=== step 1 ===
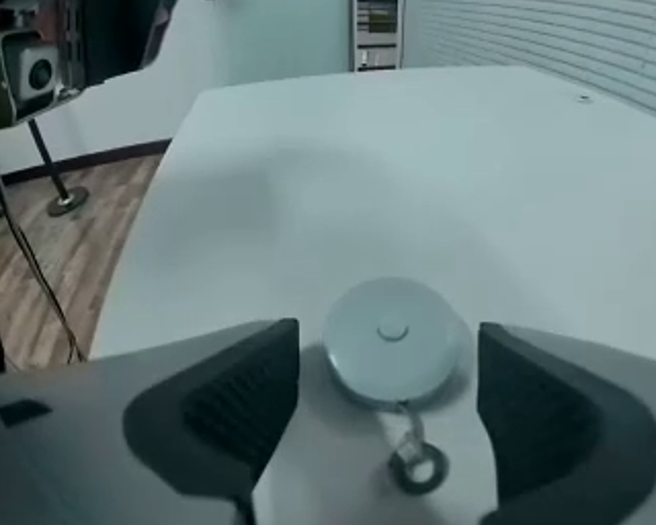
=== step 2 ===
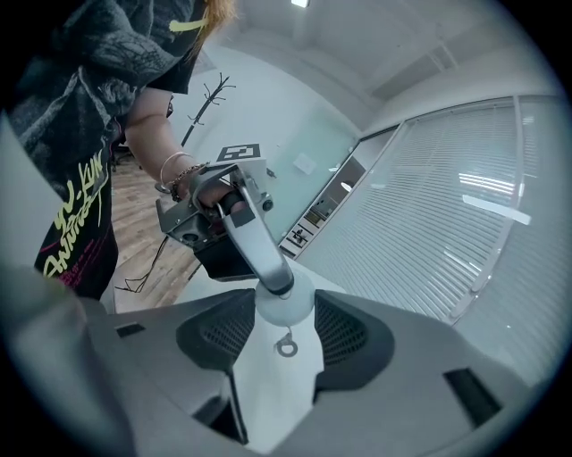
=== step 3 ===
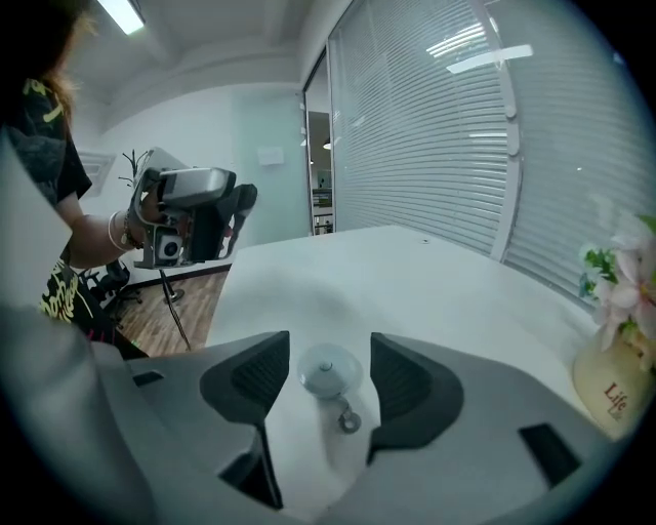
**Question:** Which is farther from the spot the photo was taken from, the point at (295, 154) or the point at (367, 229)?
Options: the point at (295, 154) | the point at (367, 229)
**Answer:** the point at (295, 154)

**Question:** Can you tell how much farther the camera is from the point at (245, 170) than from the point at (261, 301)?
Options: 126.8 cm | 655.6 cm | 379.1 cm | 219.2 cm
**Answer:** 126.8 cm

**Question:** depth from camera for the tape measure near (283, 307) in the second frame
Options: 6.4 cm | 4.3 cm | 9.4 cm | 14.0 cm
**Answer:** 9.4 cm

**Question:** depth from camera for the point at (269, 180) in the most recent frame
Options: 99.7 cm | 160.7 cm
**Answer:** 160.7 cm

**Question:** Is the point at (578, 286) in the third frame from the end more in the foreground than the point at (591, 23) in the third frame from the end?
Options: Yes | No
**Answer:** Yes

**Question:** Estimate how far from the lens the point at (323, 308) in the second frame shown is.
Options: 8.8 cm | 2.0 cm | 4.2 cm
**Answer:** 8.8 cm

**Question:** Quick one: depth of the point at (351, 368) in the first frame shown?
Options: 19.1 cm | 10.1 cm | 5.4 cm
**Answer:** 10.1 cm

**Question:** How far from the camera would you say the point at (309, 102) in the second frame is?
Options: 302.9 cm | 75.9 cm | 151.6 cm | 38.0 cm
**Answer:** 151.6 cm

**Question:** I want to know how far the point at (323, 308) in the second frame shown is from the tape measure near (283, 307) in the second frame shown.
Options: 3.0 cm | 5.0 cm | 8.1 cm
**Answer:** 3.0 cm

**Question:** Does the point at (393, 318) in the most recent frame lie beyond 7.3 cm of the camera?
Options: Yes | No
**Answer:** Yes

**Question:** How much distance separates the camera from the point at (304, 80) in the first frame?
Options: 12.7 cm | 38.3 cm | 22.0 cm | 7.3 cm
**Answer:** 38.3 cm

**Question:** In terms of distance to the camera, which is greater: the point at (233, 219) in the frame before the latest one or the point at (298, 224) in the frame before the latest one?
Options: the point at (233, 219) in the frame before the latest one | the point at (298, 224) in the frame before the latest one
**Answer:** the point at (298, 224) in the frame before the latest one

